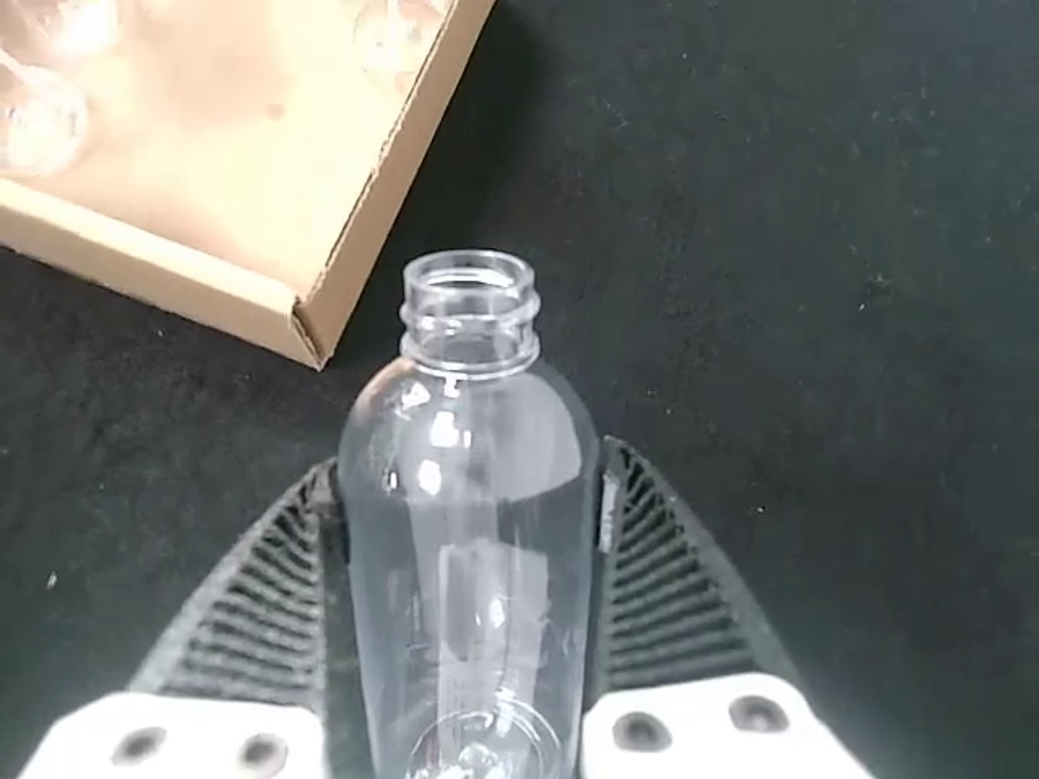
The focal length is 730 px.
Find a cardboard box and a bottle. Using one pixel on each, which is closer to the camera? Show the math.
Cardboard box: pixel (232, 193), depth ≈ 23.1 cm
Bottle: pixel (471, 445), depth ≈ 11.5 cm
Depths: 11.5 < 23.1
Answer: bottle
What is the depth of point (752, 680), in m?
0.082
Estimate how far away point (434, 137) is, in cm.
24.0
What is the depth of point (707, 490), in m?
0.218
